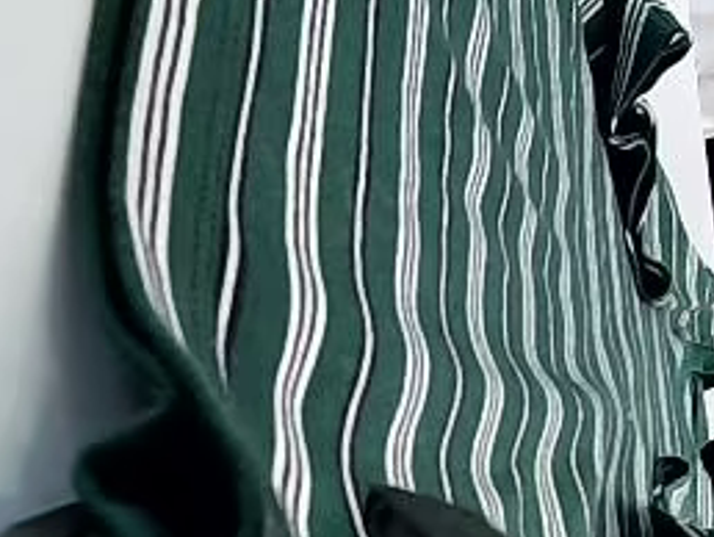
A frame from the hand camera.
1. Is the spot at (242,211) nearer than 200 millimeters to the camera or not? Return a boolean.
true
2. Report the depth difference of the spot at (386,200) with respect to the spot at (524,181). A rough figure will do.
About -92 millimeters.
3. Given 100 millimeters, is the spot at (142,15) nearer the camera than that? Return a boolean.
false
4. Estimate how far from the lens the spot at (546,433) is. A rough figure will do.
I'd estimate 238 millimeters.
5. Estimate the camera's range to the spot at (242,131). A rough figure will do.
Estimated at 135 millimeters.
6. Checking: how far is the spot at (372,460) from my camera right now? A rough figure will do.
Depth: 143 millimeters.
